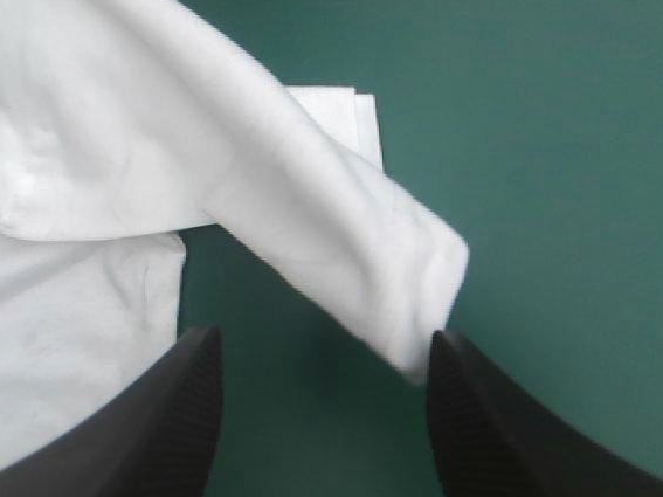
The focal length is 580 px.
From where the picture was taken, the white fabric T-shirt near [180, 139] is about 184 mm away.
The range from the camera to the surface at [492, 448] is 85 mm.
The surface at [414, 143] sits 204 mm from the camera.
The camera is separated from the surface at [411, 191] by 204 mm.
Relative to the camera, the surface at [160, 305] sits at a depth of 203 mm.
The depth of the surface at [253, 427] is 204 mm.
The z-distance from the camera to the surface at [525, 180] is 198 mm.
